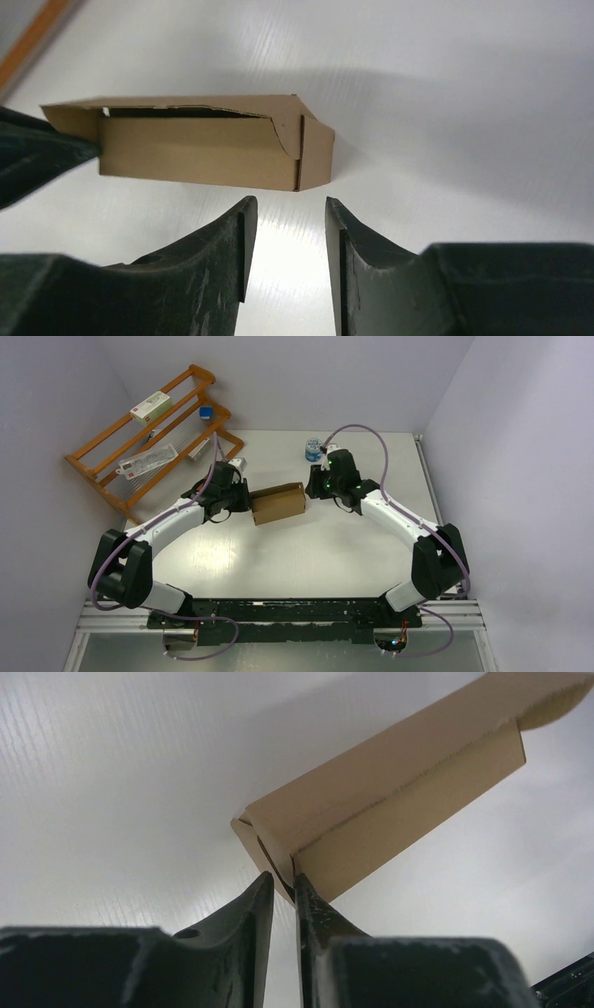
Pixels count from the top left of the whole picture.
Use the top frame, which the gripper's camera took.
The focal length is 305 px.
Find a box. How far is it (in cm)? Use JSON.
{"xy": [196, 150], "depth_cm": 22.0}
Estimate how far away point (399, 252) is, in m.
0.08
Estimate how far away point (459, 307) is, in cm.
3.2
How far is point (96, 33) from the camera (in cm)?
37.6
